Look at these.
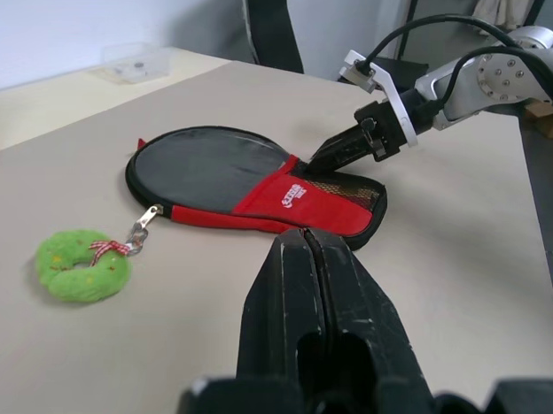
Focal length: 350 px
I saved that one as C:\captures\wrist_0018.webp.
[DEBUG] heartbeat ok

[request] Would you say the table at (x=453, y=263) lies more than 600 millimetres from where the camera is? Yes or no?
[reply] No
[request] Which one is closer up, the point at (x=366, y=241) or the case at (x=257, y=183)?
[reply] The point at (x=366, y=241)
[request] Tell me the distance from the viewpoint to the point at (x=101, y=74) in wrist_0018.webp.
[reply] 696 millimetres
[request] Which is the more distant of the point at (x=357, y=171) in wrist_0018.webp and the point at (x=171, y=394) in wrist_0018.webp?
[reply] The point at (x=357, y=171) in wrist_0018.webp
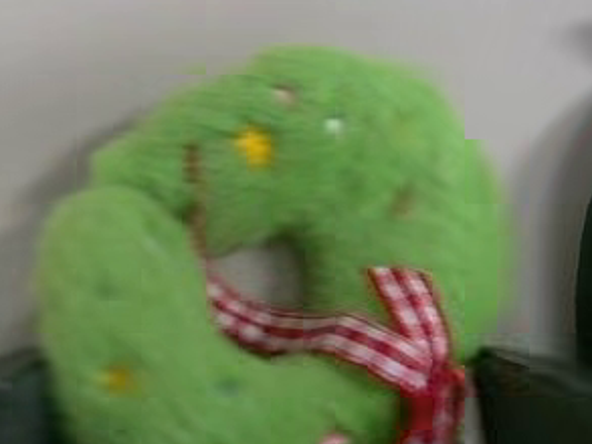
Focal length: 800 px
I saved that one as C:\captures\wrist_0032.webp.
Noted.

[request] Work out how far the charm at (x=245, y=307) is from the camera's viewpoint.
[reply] 103 millimetres
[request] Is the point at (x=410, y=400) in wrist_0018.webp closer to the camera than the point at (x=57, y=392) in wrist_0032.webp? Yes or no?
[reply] Yes
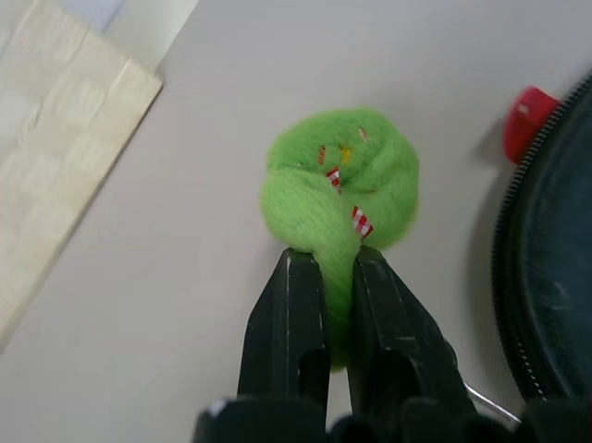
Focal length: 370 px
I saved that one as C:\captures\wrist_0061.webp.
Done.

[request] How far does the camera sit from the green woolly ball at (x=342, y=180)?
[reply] 104 millimetres
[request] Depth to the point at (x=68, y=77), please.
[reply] 296 millimetres
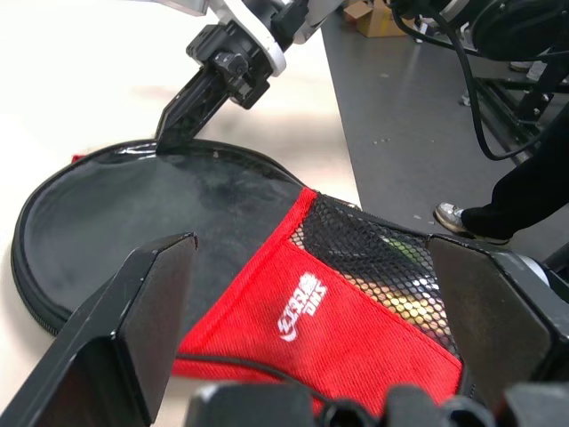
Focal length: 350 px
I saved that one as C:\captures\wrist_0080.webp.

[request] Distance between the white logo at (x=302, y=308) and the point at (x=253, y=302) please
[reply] 26 millimetres
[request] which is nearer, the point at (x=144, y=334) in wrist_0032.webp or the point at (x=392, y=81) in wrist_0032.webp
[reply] The point at (x=144, y=334) in wrist_0032.webp
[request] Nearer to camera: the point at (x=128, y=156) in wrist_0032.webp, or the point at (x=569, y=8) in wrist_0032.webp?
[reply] The point at (x=128, y=156) in wrist_0032.webp
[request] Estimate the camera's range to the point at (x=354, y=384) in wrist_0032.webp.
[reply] 95 millimetres
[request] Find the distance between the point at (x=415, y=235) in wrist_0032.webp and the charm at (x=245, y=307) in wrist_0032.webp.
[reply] 24 millimetres
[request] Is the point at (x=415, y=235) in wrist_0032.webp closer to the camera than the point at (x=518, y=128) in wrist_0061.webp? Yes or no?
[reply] Yes
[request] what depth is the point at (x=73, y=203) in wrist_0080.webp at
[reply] 223 millimetres
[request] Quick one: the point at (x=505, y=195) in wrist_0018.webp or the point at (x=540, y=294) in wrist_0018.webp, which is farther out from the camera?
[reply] The point at (x=505, y=195) in wrist_0018.webp
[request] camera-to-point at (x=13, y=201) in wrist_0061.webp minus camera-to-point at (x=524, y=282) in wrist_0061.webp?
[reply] 190 millimetres
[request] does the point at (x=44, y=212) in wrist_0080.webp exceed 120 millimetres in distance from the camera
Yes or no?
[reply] Yes
